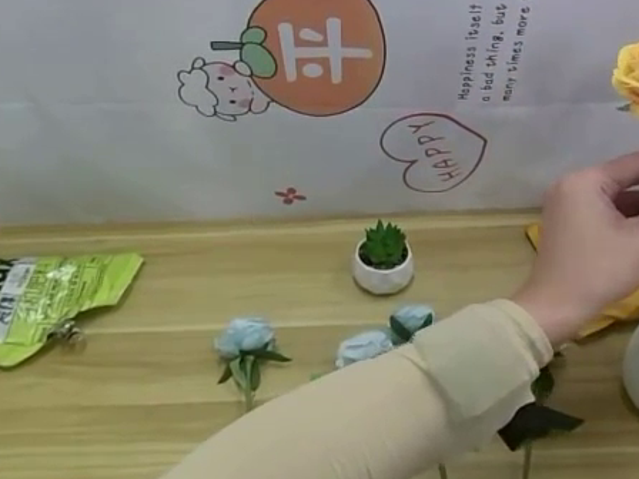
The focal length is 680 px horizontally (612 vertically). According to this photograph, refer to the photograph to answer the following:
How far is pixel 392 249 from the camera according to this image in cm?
68.4

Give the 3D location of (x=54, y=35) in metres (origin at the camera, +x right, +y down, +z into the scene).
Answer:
(-0.231, -0.197, 0.585)

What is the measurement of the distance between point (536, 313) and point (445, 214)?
0.388 m

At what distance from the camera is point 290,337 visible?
0.693 m

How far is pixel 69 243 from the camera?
78.4 centimetres

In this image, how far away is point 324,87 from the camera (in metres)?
0.622

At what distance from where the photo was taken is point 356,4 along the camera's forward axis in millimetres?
549

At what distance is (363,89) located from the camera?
62.7cm

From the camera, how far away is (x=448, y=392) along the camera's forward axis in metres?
0.394

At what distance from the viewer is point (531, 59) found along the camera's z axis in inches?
23.11

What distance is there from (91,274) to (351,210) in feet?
0.933

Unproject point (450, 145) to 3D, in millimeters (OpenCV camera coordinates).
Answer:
(136, -107, 691)

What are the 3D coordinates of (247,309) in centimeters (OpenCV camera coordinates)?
(-7.2, 7.6, 71.7)

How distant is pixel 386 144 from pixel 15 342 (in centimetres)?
40.8

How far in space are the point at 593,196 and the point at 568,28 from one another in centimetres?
23.2

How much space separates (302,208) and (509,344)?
16.71 inches

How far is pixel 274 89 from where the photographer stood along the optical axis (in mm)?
627
